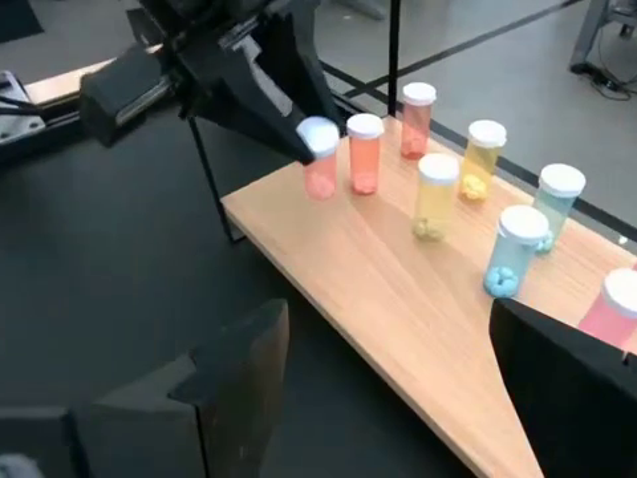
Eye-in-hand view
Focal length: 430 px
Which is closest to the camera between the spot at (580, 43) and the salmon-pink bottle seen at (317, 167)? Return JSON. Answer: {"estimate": "salmon-pink bottle seen at (317, 167)"}
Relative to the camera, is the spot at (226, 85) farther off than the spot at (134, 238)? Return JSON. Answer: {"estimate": false}
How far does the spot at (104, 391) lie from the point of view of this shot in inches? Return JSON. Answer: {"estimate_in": 11.8}
